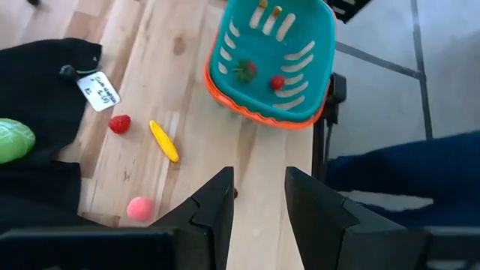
Prompt: Sweeping upward from the bottom border of the picture, would the pink ball be reached before the red berry? Return JSON.
Response: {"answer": "yes"}

Prompt: In standard image coordinates, where y grows downward, which of the red berry or the pink ball has the smaller y value? Return JSON.
Response: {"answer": "the red berry"}

Prompt: To move the pink ball off the picture by the shortest route, should it be slid right or left? Return JSON.
Response: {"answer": "left"}

